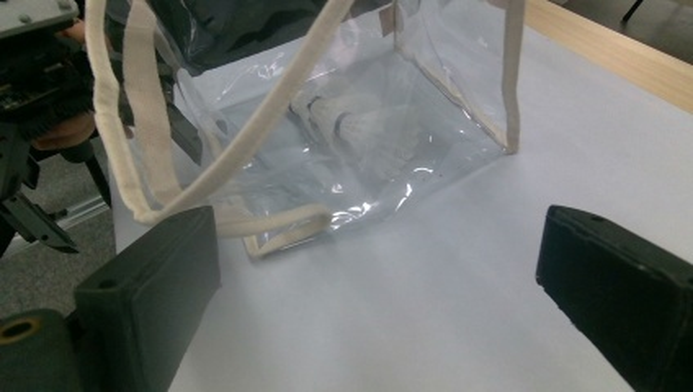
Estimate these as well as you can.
> Is the surface at x=643, y=144 more in the foreground than the bag seen at x=425, y=90? Yes or no?
yes
> Which one is farther, camera-wise: the surface at x=344, y=100 or the surface at x=474, y=229?
The surface at x=344, y=100 is more distant.
> Give me the range from the camera to the surface at x=453, y=92.
Estimated at 0.368 metres.
> Range to the surface at x=424, y=222?
Close to 0.281 metres.
> Hey, which is nearer the camera, the surface at x=486, y=49 or the surface at x=44, y=286?
It's the surface at x=486, y=49.
